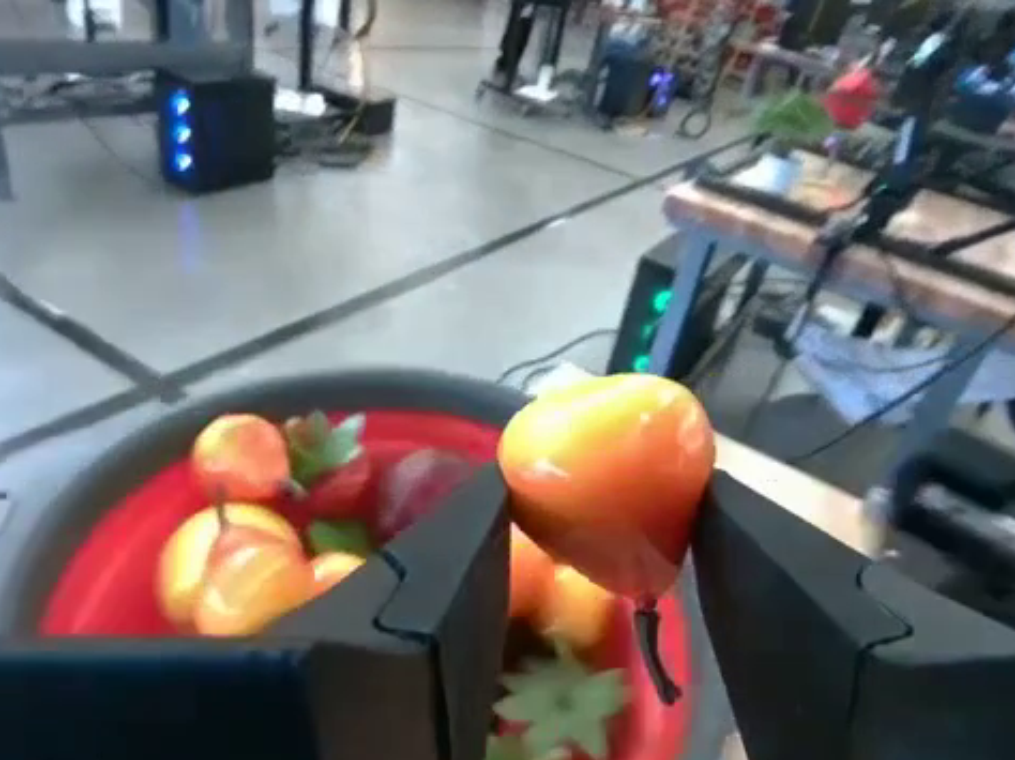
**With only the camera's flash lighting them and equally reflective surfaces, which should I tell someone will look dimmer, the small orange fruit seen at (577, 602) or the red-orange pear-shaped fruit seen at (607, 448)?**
The small orange fruit.

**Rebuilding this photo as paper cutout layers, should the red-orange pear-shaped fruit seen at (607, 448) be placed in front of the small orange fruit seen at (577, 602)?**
Yes.

